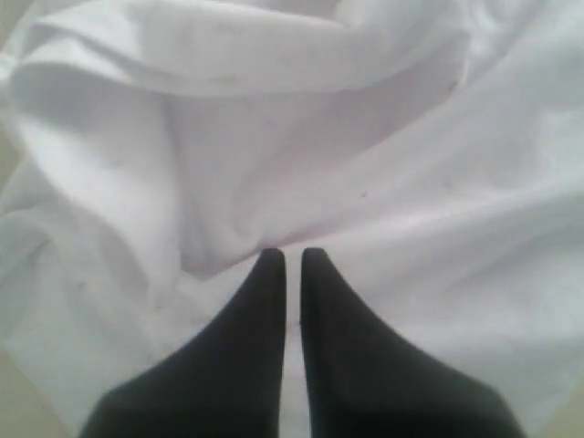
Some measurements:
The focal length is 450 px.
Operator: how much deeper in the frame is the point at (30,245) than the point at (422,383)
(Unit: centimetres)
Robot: Around 13.0 cm.
